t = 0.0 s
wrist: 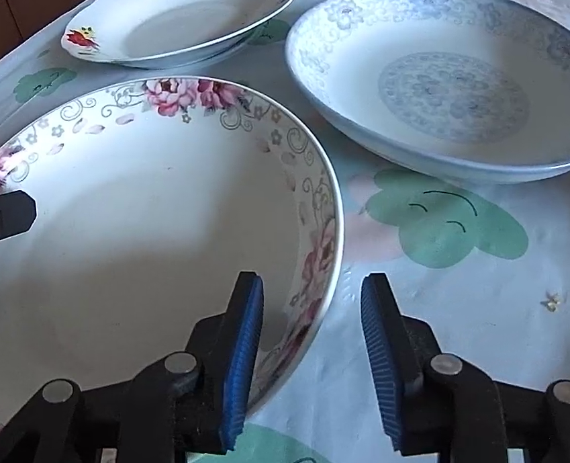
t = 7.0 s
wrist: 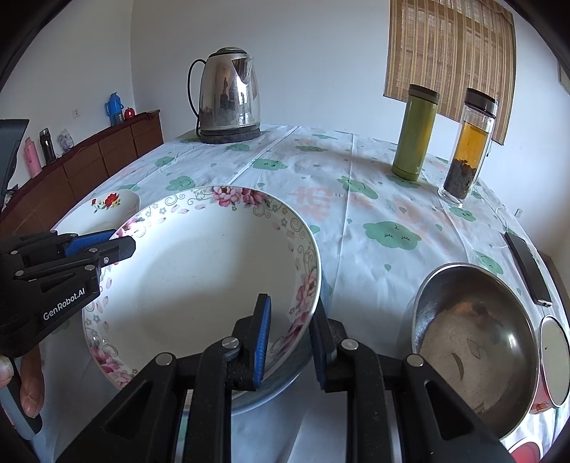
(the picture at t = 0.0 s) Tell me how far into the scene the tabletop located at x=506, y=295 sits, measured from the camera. 13cm.
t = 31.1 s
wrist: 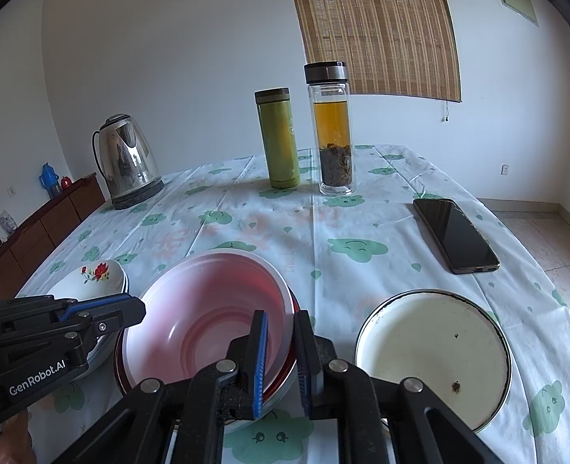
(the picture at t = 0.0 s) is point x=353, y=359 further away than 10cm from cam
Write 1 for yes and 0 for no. 1
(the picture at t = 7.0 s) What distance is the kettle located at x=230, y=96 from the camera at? 41cm.
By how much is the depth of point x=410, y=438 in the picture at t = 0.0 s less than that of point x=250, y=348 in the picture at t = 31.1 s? 2cm.
